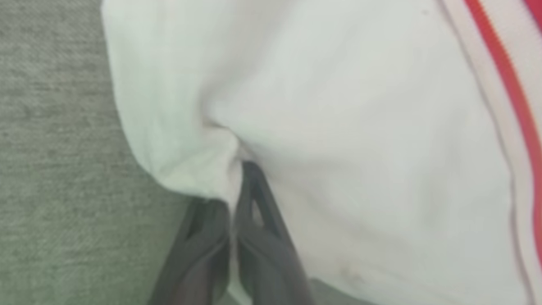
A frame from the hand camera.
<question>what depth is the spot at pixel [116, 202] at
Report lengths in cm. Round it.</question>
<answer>9 centimetres</answer>
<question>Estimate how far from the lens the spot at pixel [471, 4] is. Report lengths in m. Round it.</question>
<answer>0.10 metres</answer>
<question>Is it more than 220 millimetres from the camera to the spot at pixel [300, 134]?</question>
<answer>No</answer>
